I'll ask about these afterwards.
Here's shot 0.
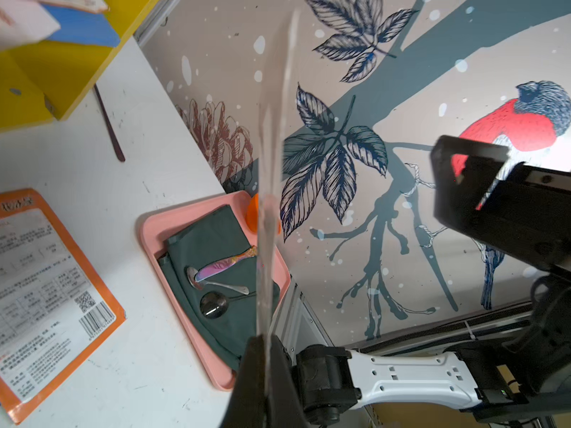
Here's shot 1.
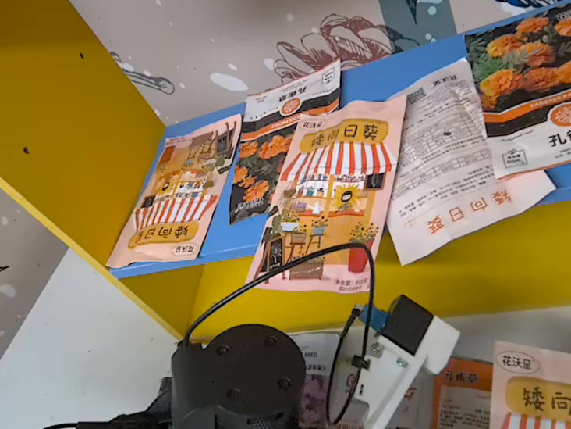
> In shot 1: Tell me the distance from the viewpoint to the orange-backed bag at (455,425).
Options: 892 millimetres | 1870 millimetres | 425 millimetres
425 millimetres
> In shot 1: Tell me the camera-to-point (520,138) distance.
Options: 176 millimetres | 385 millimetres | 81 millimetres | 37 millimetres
385 millimetres
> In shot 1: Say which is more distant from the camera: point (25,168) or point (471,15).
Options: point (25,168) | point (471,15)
point (471,15)
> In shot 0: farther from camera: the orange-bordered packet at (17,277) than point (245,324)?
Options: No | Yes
No
